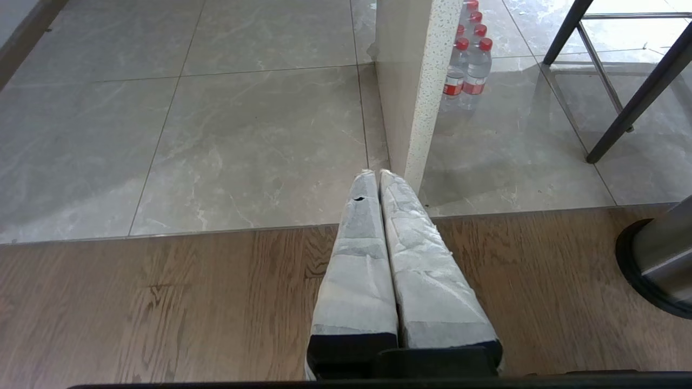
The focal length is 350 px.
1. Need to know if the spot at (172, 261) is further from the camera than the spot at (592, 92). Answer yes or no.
no
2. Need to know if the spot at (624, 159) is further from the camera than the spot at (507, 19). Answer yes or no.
no
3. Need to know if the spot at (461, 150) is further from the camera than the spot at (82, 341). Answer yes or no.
yes
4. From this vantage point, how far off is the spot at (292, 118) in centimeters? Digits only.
108.0
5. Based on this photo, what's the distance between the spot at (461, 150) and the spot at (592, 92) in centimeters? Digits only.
51.1
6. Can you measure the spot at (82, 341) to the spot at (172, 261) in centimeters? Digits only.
23.1
